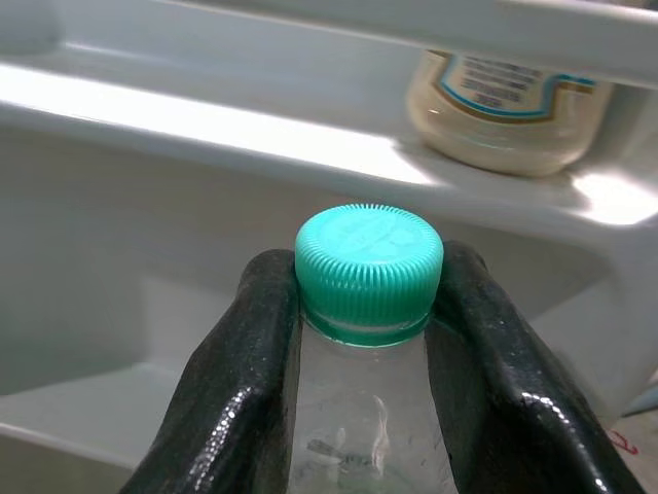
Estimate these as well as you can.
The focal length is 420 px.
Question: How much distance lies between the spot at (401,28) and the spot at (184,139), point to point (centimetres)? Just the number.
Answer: 7.9

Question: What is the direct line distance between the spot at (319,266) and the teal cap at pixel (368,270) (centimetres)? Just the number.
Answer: 1.0

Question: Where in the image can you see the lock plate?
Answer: Not in the image

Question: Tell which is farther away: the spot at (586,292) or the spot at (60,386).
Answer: spot at (60,386)

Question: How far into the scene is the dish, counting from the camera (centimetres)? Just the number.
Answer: Not visible

